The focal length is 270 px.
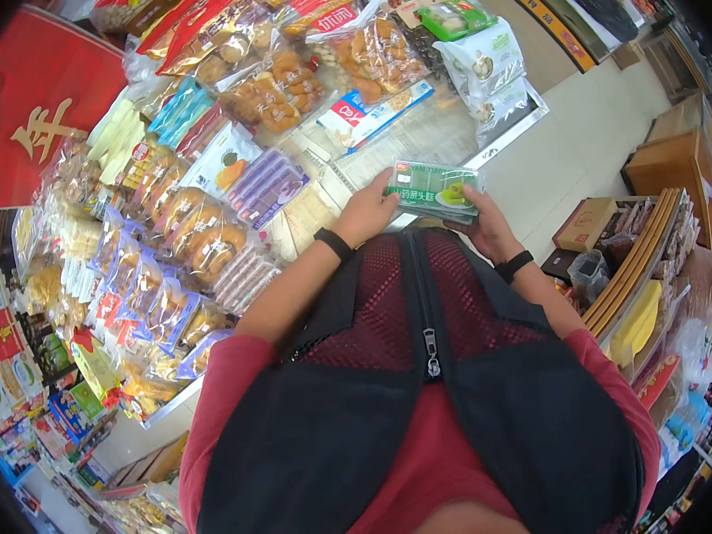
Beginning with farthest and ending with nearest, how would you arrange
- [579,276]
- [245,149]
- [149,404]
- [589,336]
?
[579,276] > [149,404] > [245,149] > [589,336]

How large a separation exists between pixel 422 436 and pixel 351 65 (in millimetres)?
551

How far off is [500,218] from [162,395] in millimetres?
930

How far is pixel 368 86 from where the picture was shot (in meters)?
0.424

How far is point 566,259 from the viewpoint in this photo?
113.5 centimetres

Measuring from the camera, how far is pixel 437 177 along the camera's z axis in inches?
16.82

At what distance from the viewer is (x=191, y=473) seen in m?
0.139

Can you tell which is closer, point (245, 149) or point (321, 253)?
point (321, 253)

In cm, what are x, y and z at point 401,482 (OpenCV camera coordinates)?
(2.8, 12.8, 12.4)

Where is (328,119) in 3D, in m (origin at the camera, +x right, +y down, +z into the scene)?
(-0.052, -0.290, 0.480)

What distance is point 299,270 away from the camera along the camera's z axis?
38.4 centimetres

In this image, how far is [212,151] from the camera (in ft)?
1.396

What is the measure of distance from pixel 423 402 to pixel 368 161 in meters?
0.488

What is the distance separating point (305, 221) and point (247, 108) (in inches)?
10.97

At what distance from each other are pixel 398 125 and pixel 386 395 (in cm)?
52.9

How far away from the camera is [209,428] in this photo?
19.5 cm

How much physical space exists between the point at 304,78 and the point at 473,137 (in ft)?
1.254

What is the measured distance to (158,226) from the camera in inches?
19.17

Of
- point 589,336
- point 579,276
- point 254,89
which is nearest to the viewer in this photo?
point 589,336

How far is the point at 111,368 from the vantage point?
50.7cm

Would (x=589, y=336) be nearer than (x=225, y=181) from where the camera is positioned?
Yes

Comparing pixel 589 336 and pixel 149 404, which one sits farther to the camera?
pixel 149 404

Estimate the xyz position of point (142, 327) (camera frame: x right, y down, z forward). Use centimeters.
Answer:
(-47.1, 13.6, 45.7)
